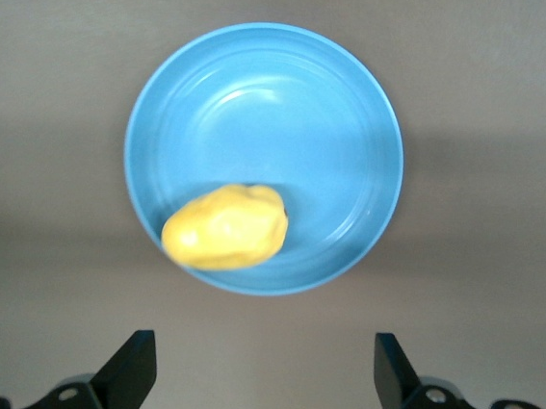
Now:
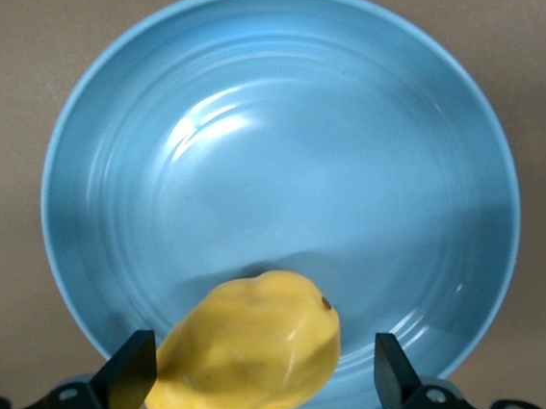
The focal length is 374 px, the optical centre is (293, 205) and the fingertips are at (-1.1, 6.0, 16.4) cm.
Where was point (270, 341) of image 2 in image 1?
[250, 219]
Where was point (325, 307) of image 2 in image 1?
[284, 213]
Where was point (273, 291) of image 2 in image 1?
[260, 194]
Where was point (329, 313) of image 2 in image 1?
[285, 217]
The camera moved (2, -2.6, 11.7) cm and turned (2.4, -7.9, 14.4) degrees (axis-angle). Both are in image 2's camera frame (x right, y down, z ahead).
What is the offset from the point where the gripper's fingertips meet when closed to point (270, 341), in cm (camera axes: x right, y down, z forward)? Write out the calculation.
Match in image 1: (250, 219)
Lens distortion: small
Corrected for the turn = (250, 219) rotated by (-2.4, 7.9, -14.4) degrees = (308, 238)
Shift in y = 238 - 341 = -103 px
Pixels from centre = 238 - 205 = 33 px
Depth = (focal length × move down - pixels from centre × move ahead) / shift = (374 × (-2.6) - 33 × 11.7) / (-103) = (-972.4 - 386.1) / (-103) = -1358.5 / (-103) = 13.2 cm
Right of the camera = (x - centre x) × depth / focal length = (270 - 293) × 13.2 / 374 = -0.8 cm
Down from the camera = (y - centre y) × depth / focal length = (341 - 205) × 13.2 / 374 = 4.8 cm
From the fingertips = (right, down, depth) - fingertips = (-0.8, 4.8, 13.2) - (-1.1, 6.0, 16.4) = (0.3, -1.2, -3.2) cm
Would the fingertips close on that exact spot? maybe
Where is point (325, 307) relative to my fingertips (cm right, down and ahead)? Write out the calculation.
Match in image 1: (284, 213)
Lens distortion: small
Corrected for the turn = (284, 213) rotated by (-2.4, 7.9, -14.4) degrees = (340, 224)
Shift in y = 224 - 307 = -83 px
Pixels from centre = 224 - 205 = 19 px
Depth = (focal length × move down - pixels from centre × move ahead) / shift = (374 × (-2.6) - 19 × 11.7) / (-83) = (-972.4 - 222.3) / (-83) = -1194.7 / (-83) = 14.4 cm
Right of the camera = (x - centre x) × depth / focal length = (325 - 293) × 14.4 / 374 = 1.2 cm
Down from the camera = (y - centre y) × depth / focal length = (307 - 205) × 14.4 / 374 = 3.9 cm
From the fingertips = (right, down, depth) - fingertips = (1.2, 3.9, 14.4) - (-1.1, 6.0, 16.4) = (2.3, -2.1, -2.0) cm
Would the fingertips close on that exact spot? no
